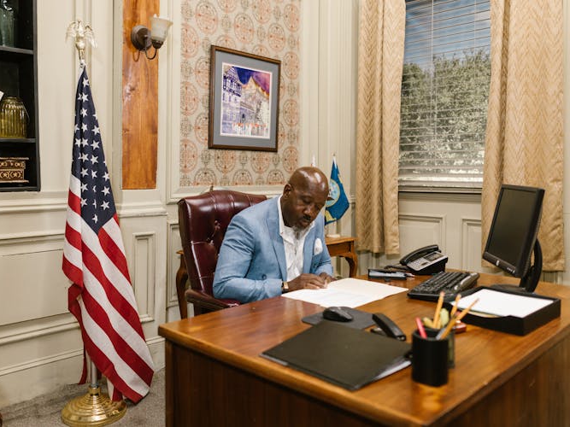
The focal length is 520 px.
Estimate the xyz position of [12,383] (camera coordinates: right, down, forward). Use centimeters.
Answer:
(-139, 87, 268)

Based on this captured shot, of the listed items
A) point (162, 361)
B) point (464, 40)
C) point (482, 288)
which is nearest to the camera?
point (482, 288)

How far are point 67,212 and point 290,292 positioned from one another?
4.25 feet

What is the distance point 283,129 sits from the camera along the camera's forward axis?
4.04 m

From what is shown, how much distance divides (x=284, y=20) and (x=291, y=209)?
230cm

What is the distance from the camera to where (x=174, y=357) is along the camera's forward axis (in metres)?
1.48

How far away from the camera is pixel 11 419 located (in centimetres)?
251

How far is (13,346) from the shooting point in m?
2.69

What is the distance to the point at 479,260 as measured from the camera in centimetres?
376

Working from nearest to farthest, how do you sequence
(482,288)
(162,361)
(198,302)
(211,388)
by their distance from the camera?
(211,388) → (482,288) → (198,302) → (162,361)

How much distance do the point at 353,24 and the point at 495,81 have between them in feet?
4.53

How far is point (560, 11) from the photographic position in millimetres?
3220

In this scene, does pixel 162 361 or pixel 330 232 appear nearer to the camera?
pixel 162 361

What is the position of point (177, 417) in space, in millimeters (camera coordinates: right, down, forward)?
(-306, 580, 1489)

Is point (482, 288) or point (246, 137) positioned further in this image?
point (246, 137)

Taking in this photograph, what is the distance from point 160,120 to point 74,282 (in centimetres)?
115

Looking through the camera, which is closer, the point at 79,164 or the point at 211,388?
the point at 211,388

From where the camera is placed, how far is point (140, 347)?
8.96 ft

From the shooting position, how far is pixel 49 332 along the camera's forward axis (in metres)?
2.80

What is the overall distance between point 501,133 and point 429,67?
2.93 feet

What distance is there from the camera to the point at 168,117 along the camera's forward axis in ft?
10.7

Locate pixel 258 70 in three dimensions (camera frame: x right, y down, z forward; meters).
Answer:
(-0.19, -1.03, 3.78)

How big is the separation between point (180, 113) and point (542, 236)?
244 cm
